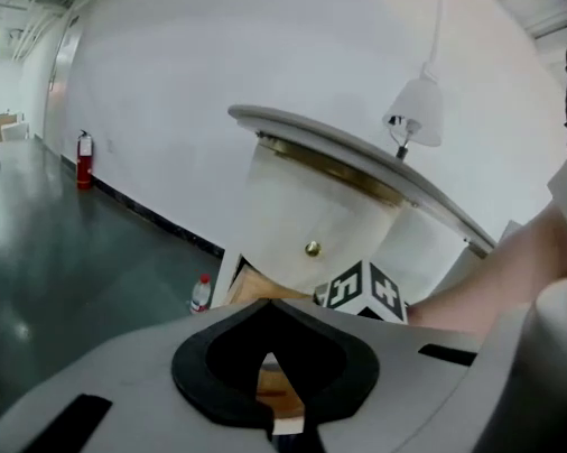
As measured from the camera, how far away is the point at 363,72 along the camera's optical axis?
1.768ft

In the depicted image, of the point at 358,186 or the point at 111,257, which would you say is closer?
the point at 358,186

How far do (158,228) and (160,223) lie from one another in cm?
3.5

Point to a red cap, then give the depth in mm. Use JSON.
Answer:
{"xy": [204, 279], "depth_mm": 568}

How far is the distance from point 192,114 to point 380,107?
89.5 centimetres

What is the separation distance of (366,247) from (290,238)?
0.473 ft

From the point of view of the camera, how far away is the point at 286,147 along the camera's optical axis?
261mm

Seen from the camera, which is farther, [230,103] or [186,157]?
[186,157]

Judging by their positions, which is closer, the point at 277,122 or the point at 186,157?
the point at 277,122

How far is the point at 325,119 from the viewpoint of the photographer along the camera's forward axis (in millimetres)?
644

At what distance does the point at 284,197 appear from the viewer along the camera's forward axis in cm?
28.7

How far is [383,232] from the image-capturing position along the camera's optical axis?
0.309 meters

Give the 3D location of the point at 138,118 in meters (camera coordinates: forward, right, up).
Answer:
(0.699, -0.878, 0.662)

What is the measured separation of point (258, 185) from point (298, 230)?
11.9cm

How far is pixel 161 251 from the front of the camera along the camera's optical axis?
82.1cm

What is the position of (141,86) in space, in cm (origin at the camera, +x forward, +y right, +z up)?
(62.1, -84.2, 84.7)

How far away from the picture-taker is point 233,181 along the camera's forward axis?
0.790 m

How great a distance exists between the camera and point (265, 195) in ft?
1.018
